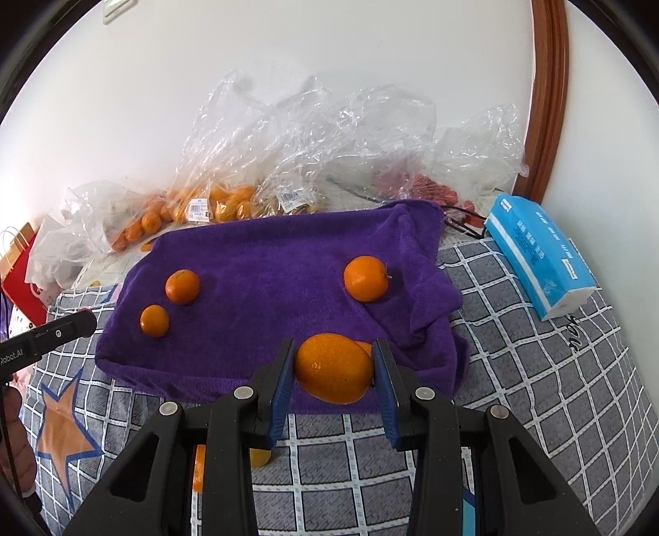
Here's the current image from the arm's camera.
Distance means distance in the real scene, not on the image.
distance from point (201, 250) to point (282, 163): 6.2 in.
measured depth of point (243, 116): 11.5 in.
distance from camera to point (201, 250): 11.7 in.
point (398, 464) depth value: 5.6 in.
camera-to-point (282, 163) distance: 12.1 in.
point (468, 313) depth value: 8.9 in.
depth at point (131, 163): 13.8 in.
